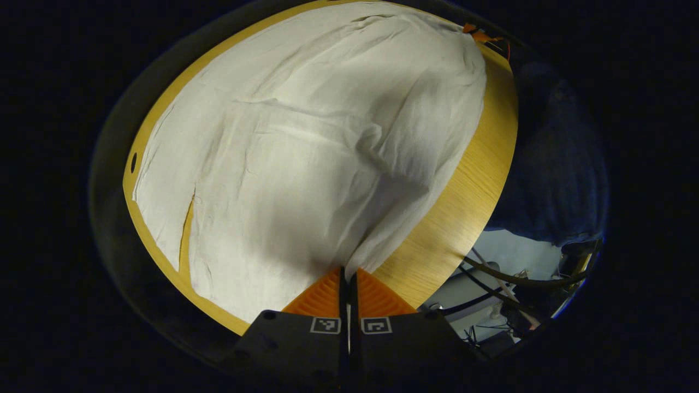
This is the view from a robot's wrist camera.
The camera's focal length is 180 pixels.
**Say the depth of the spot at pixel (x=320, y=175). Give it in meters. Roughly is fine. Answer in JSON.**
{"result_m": 0.13}

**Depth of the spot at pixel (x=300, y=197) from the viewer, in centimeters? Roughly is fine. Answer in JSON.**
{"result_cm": 13}

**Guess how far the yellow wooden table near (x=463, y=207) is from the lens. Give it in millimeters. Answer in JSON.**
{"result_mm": 128}

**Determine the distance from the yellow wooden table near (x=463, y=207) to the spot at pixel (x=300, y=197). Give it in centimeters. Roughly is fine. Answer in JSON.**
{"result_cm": 14}

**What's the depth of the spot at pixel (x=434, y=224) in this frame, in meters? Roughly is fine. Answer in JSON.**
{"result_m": 0.13}

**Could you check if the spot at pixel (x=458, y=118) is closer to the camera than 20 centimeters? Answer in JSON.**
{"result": true}

